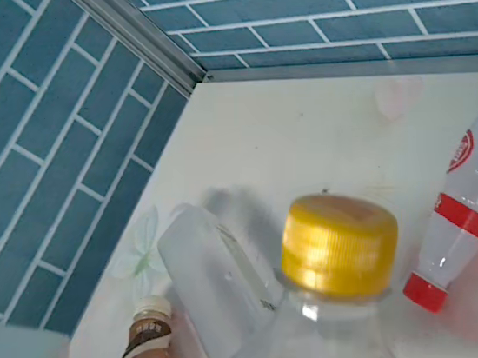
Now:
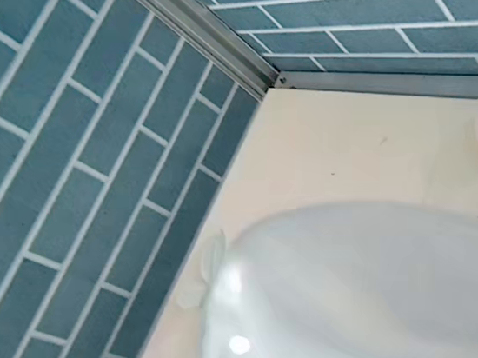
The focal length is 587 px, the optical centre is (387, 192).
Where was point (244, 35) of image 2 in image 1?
[173, 35]
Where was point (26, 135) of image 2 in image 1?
out of view
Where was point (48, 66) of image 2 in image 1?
out of view
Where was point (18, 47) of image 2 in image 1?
out of view
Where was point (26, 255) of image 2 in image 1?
out of view
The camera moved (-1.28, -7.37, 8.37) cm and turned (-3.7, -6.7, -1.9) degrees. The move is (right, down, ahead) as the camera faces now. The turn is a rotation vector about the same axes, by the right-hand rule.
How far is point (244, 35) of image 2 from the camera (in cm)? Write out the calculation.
In image 1: (173, 35)
Lens distortion: small, but non-square pixels can throw off triangulation
Estimated depth ~ 66.0 cm
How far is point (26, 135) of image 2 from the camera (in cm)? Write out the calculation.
In image 1: out of view, so can't triangulate
Estimated depth ~ 55.0 cm
